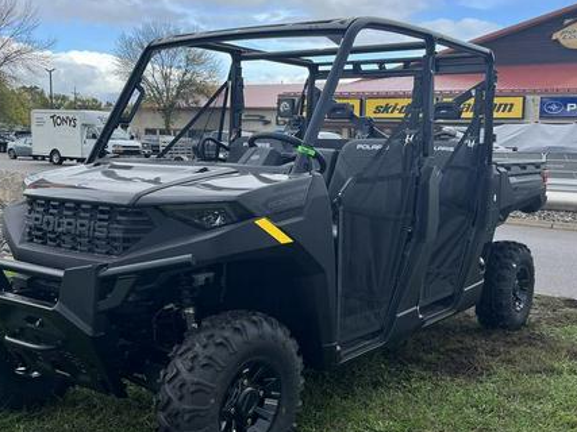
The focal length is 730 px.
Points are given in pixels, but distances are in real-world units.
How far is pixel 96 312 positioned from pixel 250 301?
93cm

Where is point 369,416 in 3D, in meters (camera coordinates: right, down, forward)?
(0.44, 1.09, 3.96)

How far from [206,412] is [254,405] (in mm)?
362

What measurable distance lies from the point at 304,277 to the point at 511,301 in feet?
9.40

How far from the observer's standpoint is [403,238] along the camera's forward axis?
417 centimetres

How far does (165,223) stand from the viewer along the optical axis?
3128mm

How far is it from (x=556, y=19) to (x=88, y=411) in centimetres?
3175

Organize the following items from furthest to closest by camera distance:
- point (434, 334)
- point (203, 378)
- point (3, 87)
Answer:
point (3, 87) > point (434, 334) > point (203, 378)

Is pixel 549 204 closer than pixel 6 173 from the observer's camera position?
Yes

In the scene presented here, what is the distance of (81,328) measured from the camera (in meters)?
2.97

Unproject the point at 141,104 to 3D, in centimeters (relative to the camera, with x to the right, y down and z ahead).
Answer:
(-95, -72, 477)

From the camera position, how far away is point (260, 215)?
126 inches

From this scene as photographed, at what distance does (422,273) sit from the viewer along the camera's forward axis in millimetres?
4358

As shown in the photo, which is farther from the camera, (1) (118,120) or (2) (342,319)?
(1) (118,120)

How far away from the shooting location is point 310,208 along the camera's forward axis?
3.43m

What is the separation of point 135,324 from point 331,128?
1695mm

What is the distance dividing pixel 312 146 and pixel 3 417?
2182mm

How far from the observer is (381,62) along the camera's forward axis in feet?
17.0

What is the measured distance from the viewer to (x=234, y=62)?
5.28 meters

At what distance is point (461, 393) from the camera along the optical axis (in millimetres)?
4344

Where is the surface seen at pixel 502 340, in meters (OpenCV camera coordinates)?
(1.64, 0.96, 5.58)

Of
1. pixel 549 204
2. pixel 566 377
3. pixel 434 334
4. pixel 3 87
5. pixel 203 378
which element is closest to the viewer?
pixel 203 378

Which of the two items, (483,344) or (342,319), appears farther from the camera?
(483,344)
